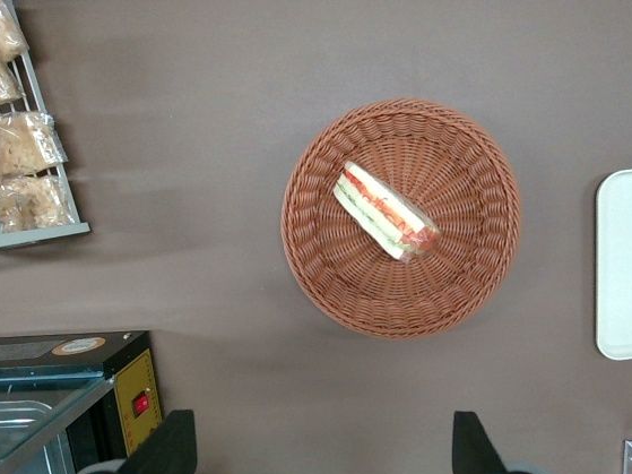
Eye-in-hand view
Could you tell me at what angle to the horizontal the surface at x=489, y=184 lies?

61°

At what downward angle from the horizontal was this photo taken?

80°

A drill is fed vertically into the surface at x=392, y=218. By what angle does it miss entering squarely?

43°

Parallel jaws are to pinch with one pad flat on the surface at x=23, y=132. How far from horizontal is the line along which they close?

73°

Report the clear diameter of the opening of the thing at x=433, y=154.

27.6 cm

